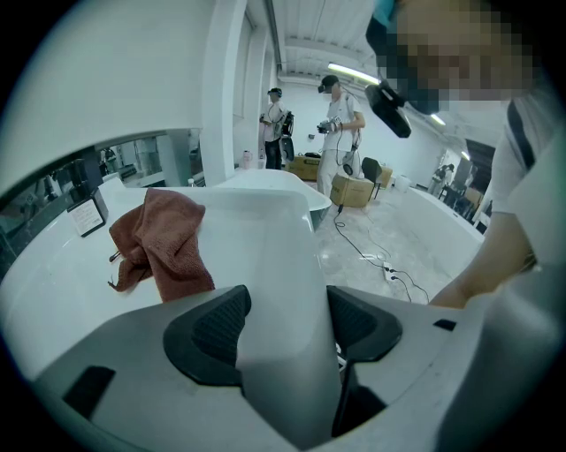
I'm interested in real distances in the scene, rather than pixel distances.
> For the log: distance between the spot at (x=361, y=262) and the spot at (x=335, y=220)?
The vector from the spot at (x=361, y=262) to the spot at (x=335, y=220) has a length of 27.4 in.
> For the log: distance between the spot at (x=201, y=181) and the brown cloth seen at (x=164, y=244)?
The vector from the spot at (x=201, y=181) to the brown cloth seen at (x=164, y=244) has a length of 52.9 in.
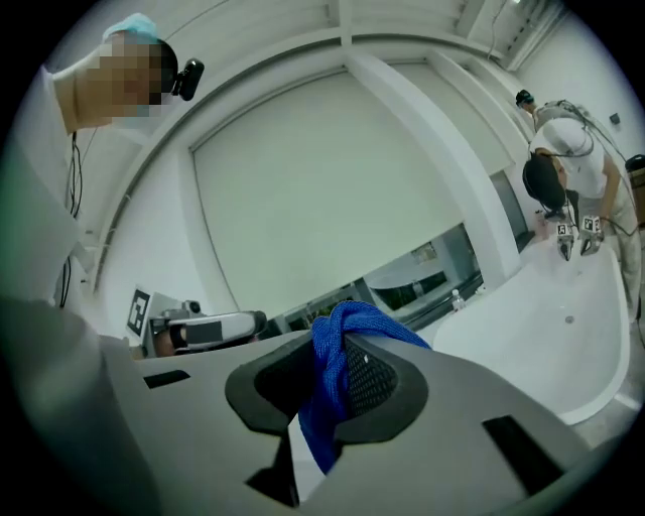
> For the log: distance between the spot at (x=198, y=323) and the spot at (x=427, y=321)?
The vector from the spot at (x=198, y=323) to the spot at (x=427, y=321) has a length of 44.9 in.
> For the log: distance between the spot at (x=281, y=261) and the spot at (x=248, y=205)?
The vector from the spot at (x=281, y=261) to the spot at (x=248, y=205) has a length of 16.0 in.
